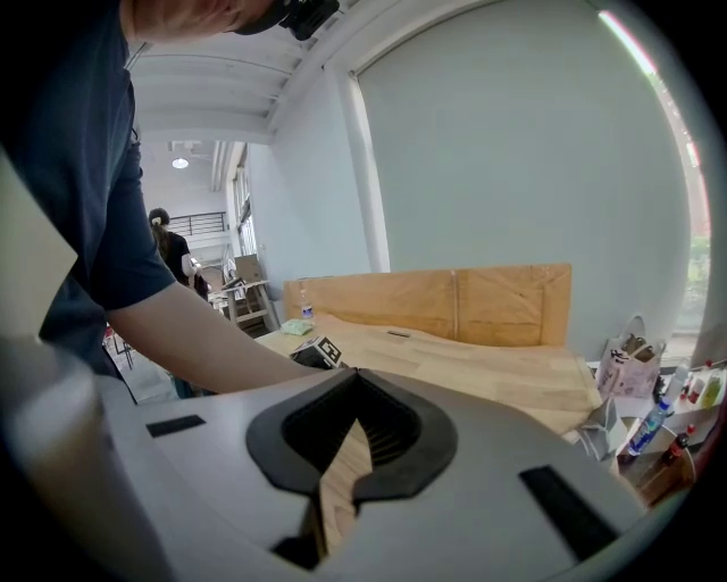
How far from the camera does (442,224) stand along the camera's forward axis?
0.777 m

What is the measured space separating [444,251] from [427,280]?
9.05 inches

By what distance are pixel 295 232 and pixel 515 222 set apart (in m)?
1.598

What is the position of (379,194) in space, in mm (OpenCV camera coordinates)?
(108, -573, 981)

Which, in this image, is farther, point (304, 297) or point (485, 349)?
point (304, 297)

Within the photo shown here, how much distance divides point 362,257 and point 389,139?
746mm

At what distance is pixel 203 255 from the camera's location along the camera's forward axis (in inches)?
181.80

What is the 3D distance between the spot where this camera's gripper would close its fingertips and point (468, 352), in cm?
57.0

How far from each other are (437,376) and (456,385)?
6.1 cm

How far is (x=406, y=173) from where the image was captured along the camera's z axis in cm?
82.8

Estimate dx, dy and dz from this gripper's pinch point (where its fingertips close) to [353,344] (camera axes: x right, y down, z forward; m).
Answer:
(-0.030, 0.196, 0.623)

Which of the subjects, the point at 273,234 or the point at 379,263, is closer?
the point at 379,263

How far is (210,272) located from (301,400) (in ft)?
22.503

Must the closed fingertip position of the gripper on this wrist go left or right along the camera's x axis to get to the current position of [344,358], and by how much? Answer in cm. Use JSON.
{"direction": "left", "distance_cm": 6.1}

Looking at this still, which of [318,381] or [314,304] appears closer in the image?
[318,381]

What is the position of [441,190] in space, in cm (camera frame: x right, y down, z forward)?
(38.7, -47.9, 73.4)

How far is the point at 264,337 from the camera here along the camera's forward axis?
0.954m

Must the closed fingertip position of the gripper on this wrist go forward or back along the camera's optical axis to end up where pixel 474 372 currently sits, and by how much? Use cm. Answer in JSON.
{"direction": "forward", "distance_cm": 31.1}

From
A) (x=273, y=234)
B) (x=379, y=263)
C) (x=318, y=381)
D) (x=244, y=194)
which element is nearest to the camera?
(x=318, y=381)

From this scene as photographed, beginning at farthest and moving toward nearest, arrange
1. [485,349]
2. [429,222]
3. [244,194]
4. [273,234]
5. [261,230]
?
[244,194] > [261,230] > [273,234] > [429,222] > [485,349]

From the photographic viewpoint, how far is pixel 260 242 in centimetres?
237.6

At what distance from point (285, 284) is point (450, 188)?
5.383ft

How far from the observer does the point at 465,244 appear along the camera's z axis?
727 mm

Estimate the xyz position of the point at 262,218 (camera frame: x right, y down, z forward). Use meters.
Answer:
(-1.407, -0.981, 2.145)

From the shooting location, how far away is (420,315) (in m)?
0.745

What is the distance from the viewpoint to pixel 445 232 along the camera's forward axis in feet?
2.542

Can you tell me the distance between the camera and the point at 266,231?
82.57 inches
